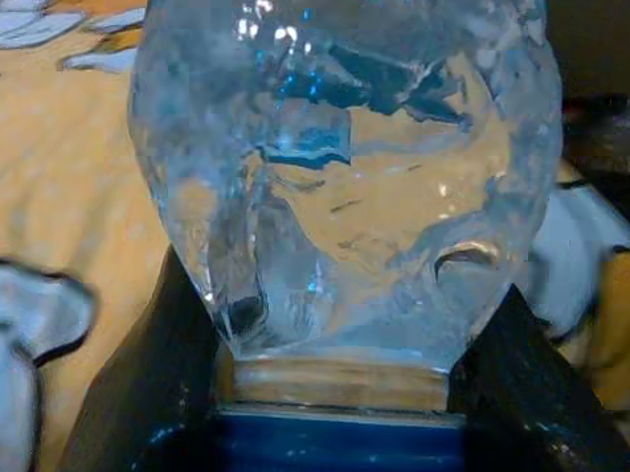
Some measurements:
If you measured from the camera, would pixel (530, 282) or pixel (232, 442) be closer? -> Pixel (232, 442).
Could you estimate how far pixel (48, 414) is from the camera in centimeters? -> 26.0 centimeters.
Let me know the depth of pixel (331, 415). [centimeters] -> 6.1 centimeters.
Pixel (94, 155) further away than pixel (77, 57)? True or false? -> False.
